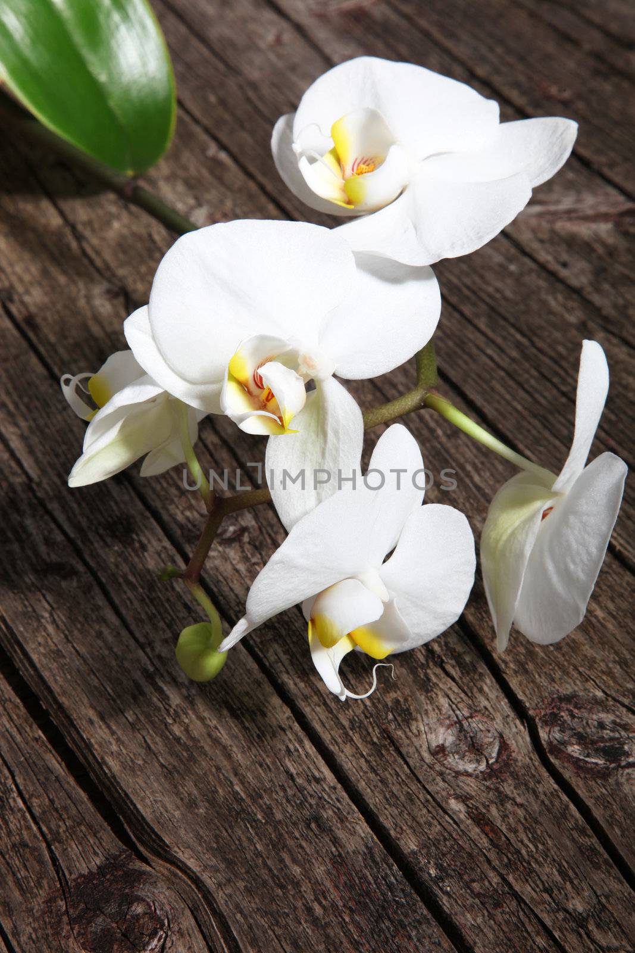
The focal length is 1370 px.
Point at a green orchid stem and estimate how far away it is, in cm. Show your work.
Position in the image: (481, 433)
Endpoints: (425, 396), (551, 477)
Size in the image = sqrt((551 - 425)**2 + (477 - 396)**2) = 150 px
Real size ~ 4.4 cm
Distance = focal length * real size / size in the image = 1370 * 4.4 / 150 = 40.2 cm
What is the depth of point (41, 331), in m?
0.56
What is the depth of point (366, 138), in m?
0.43
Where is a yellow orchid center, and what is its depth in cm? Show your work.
Position in the image: (358, 163)
Endpoints: (316, 193), (394, 137)
Size in the image = sqrt((394 - 316)**2 + (193 - 137)**2) = 96 px
Real size ~ 3.0 cm
Distance = focal length * real size / size in the image = 1370 * 3.0 / 96 = 42.8 cm
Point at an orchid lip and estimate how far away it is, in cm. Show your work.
Position in the image: (263, 386)
Endpoints: (263, 335), (263, 433)
Size in the image = 433 - 335 = 98 px
Real size ~ 2.7 cm
Distance = focal length * real size / size in the image = 1370 * 2.7 / 98 = 37.7 cm
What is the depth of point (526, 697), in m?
0.44
